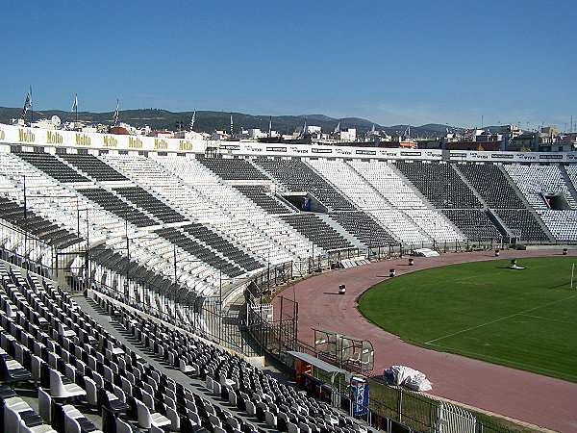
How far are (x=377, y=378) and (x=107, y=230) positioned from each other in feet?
78.4

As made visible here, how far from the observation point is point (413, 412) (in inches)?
825

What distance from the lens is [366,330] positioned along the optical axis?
114 ft

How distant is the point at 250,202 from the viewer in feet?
208

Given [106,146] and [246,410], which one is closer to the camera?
[246,410]

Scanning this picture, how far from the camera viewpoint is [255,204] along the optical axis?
63.6 metres

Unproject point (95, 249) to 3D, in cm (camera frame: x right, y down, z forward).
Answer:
(-1181, 203, 3709)

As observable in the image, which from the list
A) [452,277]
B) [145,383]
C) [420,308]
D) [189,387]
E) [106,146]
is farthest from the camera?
[106,146]

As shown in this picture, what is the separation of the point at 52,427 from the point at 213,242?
4062cm

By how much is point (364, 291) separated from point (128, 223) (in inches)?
732

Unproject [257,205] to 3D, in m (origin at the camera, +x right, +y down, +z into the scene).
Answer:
(-3.28, -1.16, 63.62)

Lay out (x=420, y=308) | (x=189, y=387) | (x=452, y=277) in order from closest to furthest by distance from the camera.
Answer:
1. (x=189, y=387)
2. (x=420, y=308)
3. (x=452, y=277)

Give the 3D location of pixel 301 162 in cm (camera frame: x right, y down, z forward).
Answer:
(171, -717, 7994)

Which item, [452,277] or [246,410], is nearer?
[246,410]

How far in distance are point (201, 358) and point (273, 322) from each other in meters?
12.6

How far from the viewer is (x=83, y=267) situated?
30812 mm

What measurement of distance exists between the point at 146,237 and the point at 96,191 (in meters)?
8.44

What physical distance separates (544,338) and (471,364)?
6.32 meters

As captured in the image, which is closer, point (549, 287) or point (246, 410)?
point (246, 410)

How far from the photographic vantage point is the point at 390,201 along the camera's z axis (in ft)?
248

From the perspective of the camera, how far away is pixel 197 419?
11.9 metres

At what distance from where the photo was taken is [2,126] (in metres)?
50.6

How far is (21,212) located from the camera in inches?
1526
